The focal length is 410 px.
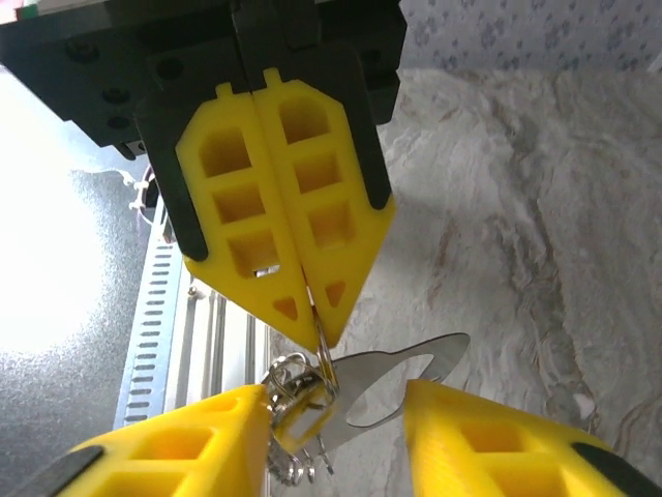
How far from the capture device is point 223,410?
7.8cm

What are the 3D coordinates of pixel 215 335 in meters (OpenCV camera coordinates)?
(-0.113, 0.084, 0.389)

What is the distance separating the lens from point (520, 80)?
0.649 m

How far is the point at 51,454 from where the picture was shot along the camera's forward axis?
0.326 m

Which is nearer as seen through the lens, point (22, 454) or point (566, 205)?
point (22, 454)

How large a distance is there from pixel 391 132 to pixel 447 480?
1.773 ft

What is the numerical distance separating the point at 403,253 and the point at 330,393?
1.171 ft

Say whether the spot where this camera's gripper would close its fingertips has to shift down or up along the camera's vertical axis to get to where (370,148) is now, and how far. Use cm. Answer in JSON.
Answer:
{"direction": "up", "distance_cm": 5.9}

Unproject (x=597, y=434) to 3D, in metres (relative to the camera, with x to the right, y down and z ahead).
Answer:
(0.237, 0.166, 0.358)

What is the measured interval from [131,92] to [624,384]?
0.468 m

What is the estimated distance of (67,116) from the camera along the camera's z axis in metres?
0.106

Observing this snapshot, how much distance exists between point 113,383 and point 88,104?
0.328 m

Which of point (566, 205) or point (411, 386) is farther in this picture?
point (566, 205)

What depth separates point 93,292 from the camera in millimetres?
405

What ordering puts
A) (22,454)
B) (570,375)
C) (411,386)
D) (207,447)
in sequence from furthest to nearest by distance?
(570,375), (22,454), (411,386), (207,447)

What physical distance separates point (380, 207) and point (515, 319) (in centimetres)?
37.7

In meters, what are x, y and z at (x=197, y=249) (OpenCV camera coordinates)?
(-0.030, 0.000, 0.090)

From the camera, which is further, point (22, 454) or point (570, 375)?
point (570, 375)

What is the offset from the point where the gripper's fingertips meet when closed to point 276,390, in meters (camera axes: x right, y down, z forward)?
(-0.016, 0.003, 0.016)

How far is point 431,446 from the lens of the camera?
2.81 inches

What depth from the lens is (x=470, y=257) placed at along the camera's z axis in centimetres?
45.5

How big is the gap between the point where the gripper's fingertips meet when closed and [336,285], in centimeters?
2.7

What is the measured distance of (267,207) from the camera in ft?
0.300

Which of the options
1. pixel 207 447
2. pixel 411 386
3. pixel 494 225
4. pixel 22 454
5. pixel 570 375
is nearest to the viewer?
pixel 207 447

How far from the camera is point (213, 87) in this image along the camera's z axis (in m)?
0.091

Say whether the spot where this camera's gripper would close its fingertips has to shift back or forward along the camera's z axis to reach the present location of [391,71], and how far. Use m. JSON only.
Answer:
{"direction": "forward", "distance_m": 0.042}

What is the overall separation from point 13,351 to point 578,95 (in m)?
0.811
